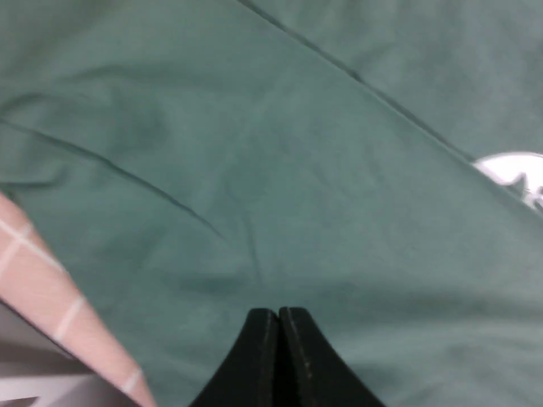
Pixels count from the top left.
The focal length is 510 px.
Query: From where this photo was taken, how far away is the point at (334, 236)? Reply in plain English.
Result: The camera sees the point at (334, 236) at a depth of 25.3 centimetres.
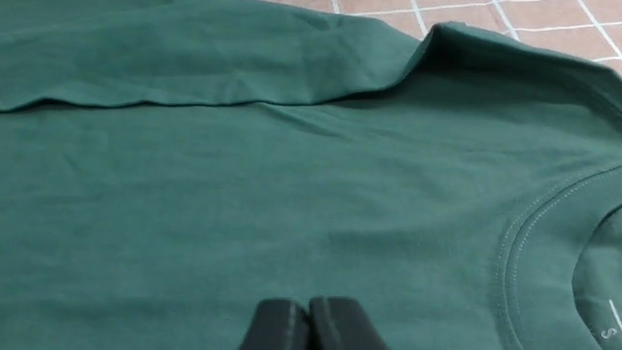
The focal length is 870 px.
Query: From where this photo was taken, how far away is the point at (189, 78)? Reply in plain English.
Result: The camera sees the point at (189, 78) at a depth of 46.3 centimetres.
